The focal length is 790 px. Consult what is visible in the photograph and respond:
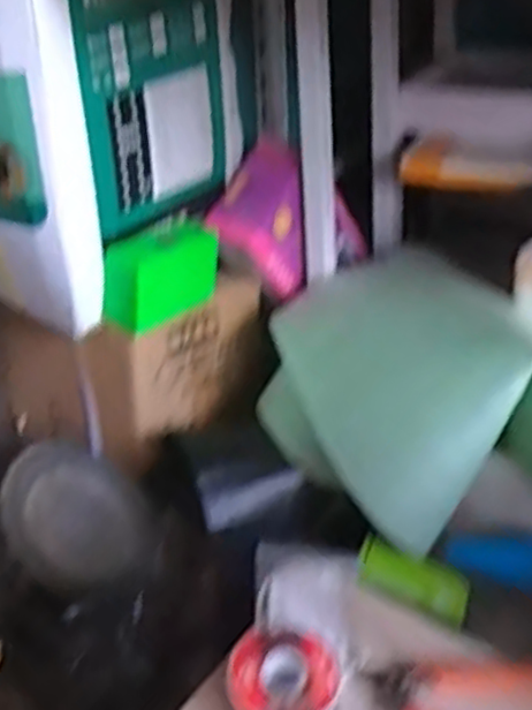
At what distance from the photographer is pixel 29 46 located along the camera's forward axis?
77.7cm

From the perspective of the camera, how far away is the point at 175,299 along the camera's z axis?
102.5 centimetres

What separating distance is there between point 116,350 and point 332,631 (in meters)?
0.52

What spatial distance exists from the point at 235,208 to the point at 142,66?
25.1 cm

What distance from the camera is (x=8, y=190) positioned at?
883mm

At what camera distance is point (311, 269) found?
43.66 inches

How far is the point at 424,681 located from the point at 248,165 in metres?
0.71

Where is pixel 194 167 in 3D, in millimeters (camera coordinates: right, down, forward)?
(-94, -246, 1017)

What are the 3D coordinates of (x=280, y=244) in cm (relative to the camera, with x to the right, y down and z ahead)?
(1.8, -14.8, 106.2)

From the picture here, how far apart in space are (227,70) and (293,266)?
281 millimetres

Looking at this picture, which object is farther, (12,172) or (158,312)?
(158,312)

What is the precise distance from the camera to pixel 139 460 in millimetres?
1038

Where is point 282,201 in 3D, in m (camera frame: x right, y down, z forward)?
(0.022, -0.204, 1.041)

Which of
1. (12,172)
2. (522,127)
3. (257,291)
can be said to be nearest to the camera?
(12,172)

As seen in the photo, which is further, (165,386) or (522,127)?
(522,127)

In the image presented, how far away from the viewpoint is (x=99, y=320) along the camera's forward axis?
3.252 feet

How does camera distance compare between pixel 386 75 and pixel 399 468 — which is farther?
pixel 386 75

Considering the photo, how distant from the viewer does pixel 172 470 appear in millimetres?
1068

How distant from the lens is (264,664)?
494 millimetres

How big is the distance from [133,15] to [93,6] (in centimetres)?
6.4

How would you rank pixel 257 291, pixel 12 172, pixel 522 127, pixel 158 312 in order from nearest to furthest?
pixel 12 172 < pixel 158 312 < pixel 257 291 < pixel 522 127

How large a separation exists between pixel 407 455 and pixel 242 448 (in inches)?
7.83

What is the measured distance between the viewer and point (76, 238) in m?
0.96
